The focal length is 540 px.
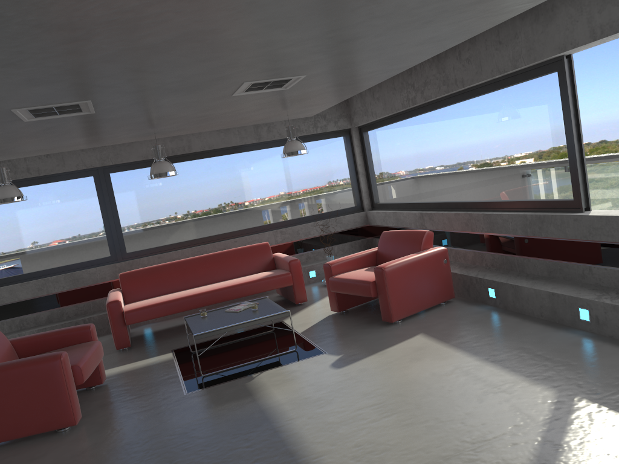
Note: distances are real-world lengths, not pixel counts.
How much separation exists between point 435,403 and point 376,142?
230 inches

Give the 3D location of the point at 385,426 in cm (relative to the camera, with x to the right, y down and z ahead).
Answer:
(52, 133, 366)

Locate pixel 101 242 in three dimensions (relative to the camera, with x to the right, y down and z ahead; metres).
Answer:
(-3.22, 0.16, 8.29)

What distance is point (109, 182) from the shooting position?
825 centimetres

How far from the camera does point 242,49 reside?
3427mm

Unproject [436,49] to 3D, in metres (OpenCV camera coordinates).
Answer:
(1.09, -1.56, 4.58)

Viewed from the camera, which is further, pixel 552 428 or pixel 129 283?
pixel 129 283

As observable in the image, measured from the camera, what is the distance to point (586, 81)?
18.7m

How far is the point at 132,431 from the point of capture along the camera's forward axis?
4322mm

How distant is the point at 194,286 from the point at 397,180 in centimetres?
358

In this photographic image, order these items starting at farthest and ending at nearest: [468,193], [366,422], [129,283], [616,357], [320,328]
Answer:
1. [129,283]
2. [468,193]
3. [320,328]
4. [616,357]
5. [366,422]

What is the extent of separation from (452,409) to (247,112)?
4130mm

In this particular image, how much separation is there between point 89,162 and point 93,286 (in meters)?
1.88

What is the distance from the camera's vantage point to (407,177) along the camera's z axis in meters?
8.32

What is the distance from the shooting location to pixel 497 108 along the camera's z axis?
20.0ft

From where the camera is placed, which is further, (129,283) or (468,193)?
(129,283)

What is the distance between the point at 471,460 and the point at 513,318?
2.61 m

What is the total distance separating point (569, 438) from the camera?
3.13 m

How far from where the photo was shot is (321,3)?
9.14 feet

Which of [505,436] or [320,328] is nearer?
[505,436]

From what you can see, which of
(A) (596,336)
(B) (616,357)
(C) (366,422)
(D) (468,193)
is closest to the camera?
(C) (366,422)

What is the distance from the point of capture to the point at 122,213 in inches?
330

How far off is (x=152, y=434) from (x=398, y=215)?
209 inches
